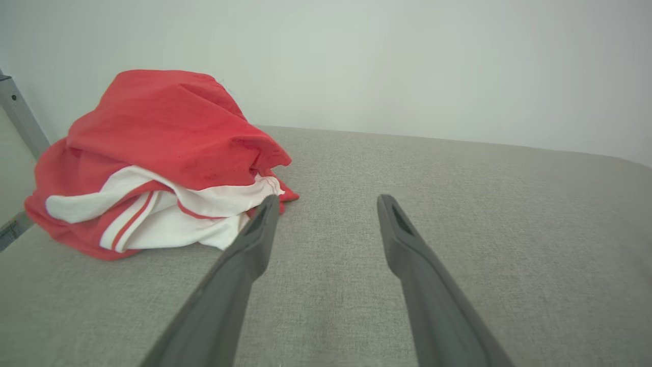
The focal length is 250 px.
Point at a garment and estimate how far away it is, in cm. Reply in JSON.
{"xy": [155, 175], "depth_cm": 17.9}
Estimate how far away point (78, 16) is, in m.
0.490
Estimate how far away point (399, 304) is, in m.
0.186
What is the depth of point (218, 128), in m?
0.219
